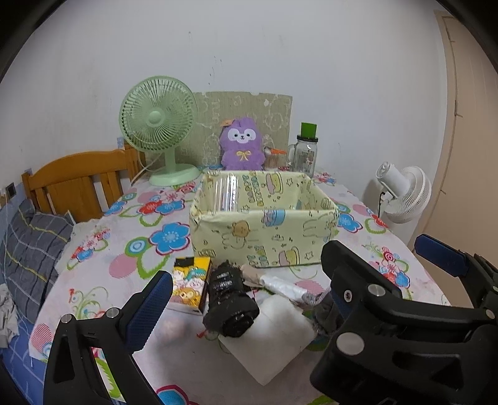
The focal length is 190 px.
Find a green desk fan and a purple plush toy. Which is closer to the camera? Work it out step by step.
Green desk fan: pixel (159, 125), depth: about 40.0 cm
Purple plush toy: pixel (243, 146), depth: about 56.6 cm
Comparison: 40.0 < 56.6
Closer: green desk fan
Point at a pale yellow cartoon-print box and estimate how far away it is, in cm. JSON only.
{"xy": [265, 240], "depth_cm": 24.3}
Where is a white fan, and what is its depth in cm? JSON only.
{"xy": [405, 193], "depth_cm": 62.0}
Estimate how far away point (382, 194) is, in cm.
68.0
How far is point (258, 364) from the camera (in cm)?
14.8
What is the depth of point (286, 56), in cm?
50.5
